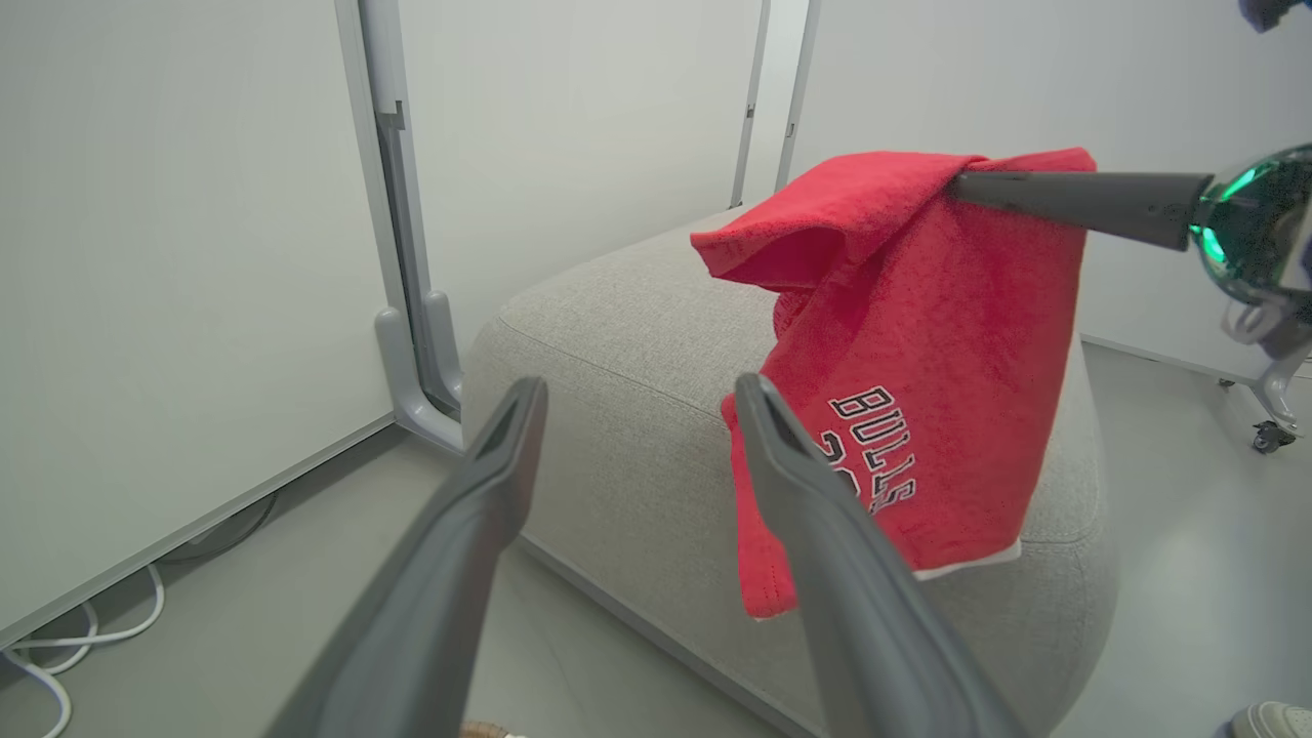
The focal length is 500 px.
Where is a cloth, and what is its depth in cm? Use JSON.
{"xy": [923, 280], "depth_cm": 21.5}
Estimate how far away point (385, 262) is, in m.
0.658
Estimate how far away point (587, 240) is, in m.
1.008
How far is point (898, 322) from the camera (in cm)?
21.8
